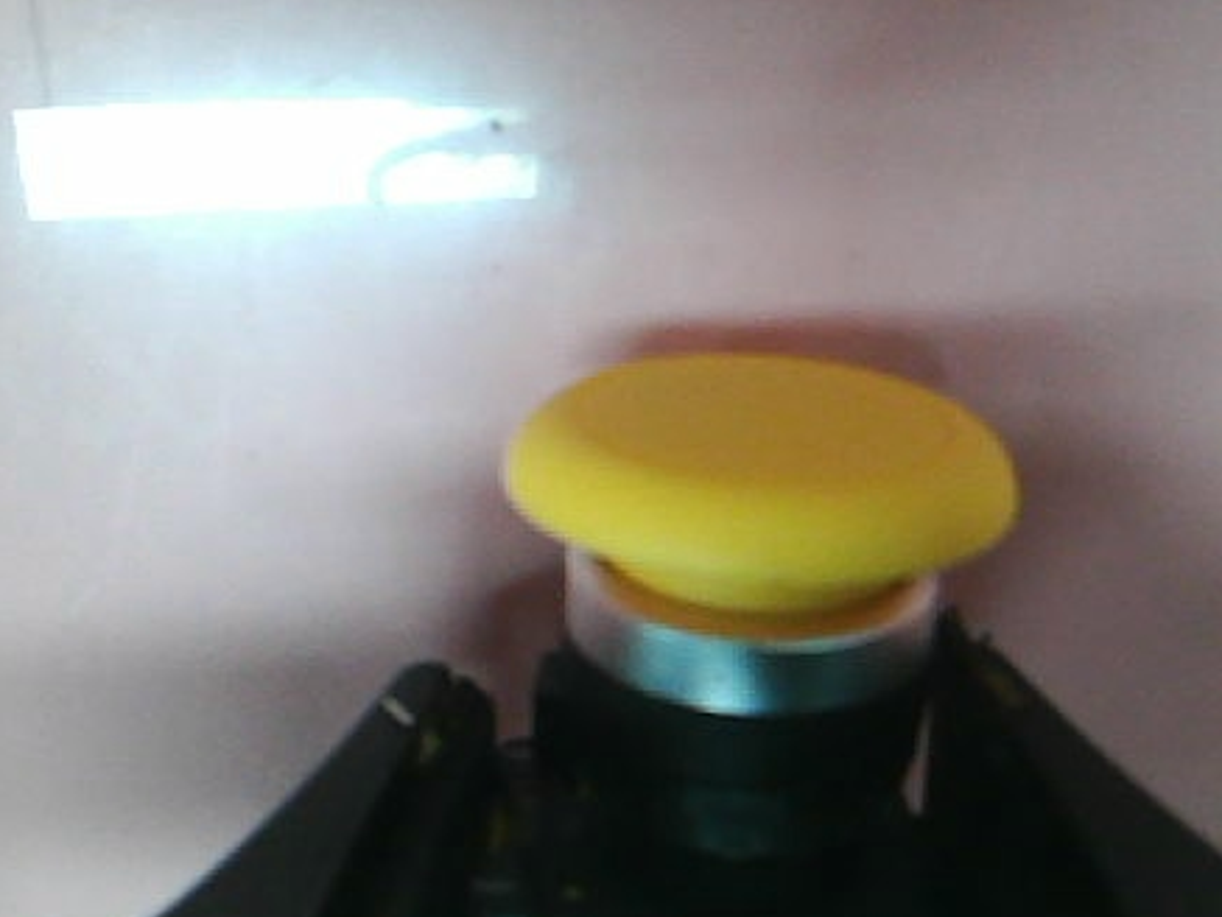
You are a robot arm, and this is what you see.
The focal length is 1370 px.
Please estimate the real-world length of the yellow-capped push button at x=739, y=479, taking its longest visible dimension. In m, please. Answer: 0.04 m
